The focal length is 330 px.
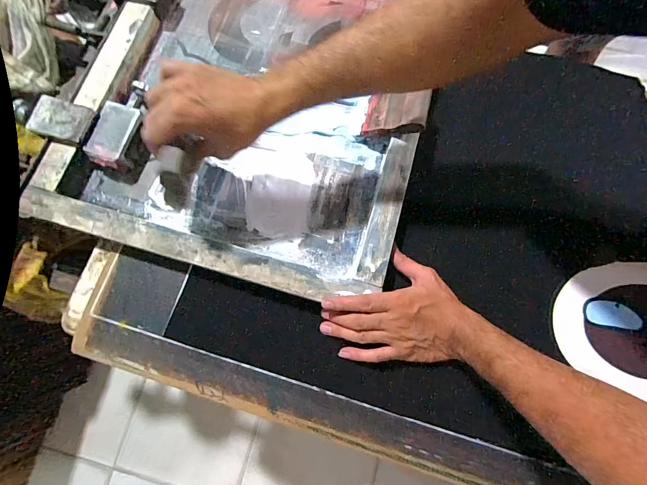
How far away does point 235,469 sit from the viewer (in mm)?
1071

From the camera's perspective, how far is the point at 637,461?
0.680 ft

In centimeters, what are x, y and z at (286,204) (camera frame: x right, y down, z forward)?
(-5.0, -5.2, 45.4)

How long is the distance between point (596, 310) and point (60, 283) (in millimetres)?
708

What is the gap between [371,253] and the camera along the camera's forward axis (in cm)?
40.6

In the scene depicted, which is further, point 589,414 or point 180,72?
point 180,72

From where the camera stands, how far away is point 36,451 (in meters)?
1.008

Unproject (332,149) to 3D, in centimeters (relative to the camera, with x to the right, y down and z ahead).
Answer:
(1.3, -13.3, 47.8)

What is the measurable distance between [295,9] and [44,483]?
166.3 centimetres

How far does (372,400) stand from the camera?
400 millimetres

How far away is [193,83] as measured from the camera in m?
0.310

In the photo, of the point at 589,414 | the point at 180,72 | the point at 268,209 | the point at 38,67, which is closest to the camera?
the point at 589,414

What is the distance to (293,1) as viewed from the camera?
54.9cm

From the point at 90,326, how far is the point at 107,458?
0.947 metres

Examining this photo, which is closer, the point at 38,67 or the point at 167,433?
the point at 38,67

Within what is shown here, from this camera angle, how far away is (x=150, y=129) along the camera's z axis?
0.324 m

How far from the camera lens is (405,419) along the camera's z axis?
0.395 metres

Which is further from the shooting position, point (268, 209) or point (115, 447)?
point (115, 447)

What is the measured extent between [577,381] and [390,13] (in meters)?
0.343

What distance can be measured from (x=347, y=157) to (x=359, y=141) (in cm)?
2.9

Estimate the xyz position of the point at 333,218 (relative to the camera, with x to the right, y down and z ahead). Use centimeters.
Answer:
(1.4, -3.3, 45.4)

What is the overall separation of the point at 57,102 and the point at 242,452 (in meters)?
1.093

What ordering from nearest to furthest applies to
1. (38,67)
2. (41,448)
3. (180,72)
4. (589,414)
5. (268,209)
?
(589,414) → (180,72) → (268,209) → (38,67) → (41,448)
